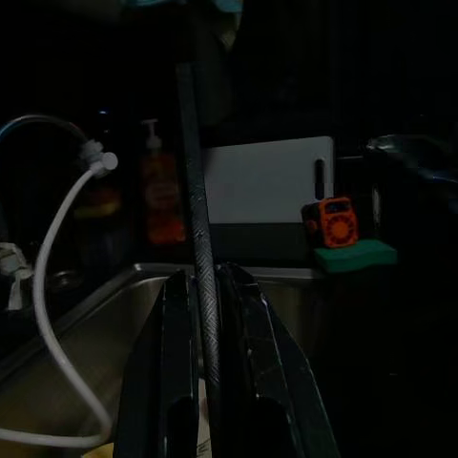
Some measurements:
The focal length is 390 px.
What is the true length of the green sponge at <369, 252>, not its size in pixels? 12 cm
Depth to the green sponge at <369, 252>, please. 61 cm
